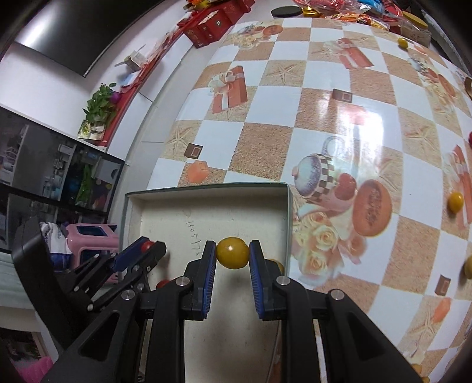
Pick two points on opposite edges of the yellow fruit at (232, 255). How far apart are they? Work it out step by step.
Real size ≈ 2.3 cm
Opposite edges: (232, 236), (232, 269)
Size in pixels = 269 - 236 = 33 px
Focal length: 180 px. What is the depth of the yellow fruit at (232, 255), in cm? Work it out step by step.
Depth = focal length · real size / size in pixels = 180 · 2.3 / 33 = 12.5 cm
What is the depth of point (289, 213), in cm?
13.2
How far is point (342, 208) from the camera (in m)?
0.143
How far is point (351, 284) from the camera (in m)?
0.124
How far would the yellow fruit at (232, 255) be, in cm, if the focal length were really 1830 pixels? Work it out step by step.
Depth = focal length · real size / size in pixels = 1830 · 2.3 / 33 = 127.5 cm
